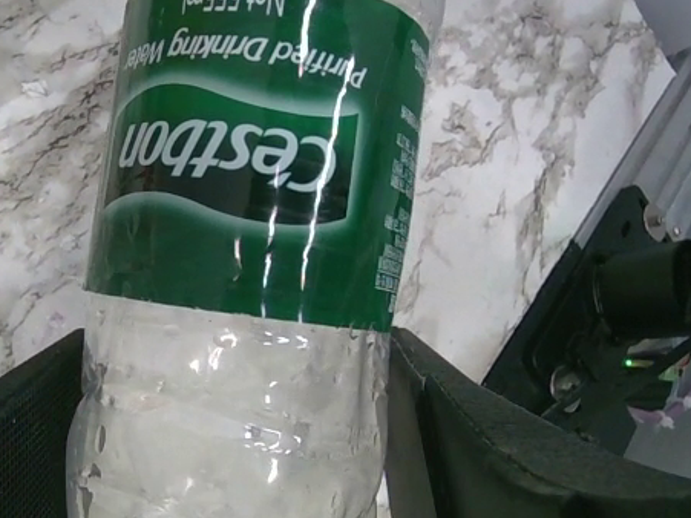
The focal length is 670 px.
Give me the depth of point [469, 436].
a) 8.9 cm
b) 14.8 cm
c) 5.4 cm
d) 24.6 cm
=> a
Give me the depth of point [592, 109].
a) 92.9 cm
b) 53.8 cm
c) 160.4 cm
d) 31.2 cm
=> b
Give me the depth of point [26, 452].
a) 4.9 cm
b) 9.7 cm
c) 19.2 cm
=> b
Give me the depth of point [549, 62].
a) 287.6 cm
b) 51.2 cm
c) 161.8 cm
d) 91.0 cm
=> b
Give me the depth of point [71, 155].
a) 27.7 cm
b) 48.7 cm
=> a
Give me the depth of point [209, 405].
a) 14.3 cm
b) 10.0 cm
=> b
